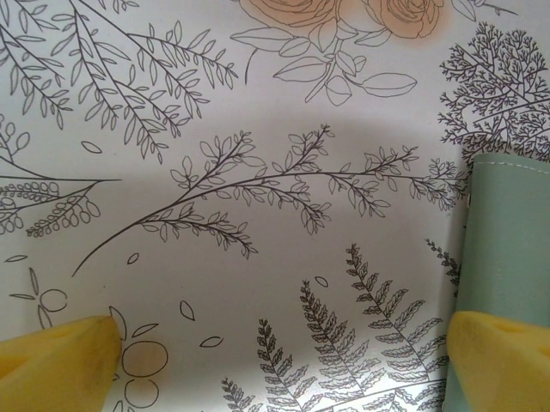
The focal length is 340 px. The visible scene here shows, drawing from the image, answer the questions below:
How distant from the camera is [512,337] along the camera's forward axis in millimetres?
73

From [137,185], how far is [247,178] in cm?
3.2

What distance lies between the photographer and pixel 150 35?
0.098 meters

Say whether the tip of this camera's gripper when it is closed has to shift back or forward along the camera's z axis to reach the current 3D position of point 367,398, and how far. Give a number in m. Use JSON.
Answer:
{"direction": "forward", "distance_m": 0.018}

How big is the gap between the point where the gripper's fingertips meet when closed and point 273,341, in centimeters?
1.5

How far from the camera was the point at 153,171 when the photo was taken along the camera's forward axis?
98 mm

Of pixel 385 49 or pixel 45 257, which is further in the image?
pixel 385 49

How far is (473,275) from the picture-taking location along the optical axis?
0.110 meters

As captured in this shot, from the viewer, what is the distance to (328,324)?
0.109m

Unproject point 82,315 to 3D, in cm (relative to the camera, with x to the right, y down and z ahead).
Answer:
(-5.6, 3.1, 9.4)

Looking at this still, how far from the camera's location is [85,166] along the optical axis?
9.4 centimetres

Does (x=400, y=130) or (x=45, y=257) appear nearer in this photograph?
(x=45, y=257)

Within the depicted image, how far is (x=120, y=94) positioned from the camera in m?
0.096

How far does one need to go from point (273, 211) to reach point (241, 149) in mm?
22

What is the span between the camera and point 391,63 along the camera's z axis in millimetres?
114

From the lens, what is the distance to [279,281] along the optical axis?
0.347ft

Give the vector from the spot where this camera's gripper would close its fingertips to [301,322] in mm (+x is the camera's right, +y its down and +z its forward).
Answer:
(6, 3, 14)

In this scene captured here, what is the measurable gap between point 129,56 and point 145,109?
1.6 centimetres

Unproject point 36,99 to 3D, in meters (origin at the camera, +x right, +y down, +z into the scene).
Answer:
(-0.067, -0.030, 0.092)

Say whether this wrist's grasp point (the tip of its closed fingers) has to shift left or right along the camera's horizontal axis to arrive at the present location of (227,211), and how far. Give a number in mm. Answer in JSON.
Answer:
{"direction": "left", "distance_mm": 17}

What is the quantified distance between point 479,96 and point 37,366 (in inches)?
5.95

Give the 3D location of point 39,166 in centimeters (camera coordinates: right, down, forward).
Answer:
(-6.6, -1.1, 9.2)

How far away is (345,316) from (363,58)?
8.6cm

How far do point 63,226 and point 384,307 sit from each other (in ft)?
0.337

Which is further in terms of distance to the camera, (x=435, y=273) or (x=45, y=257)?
(x=435, y=273)
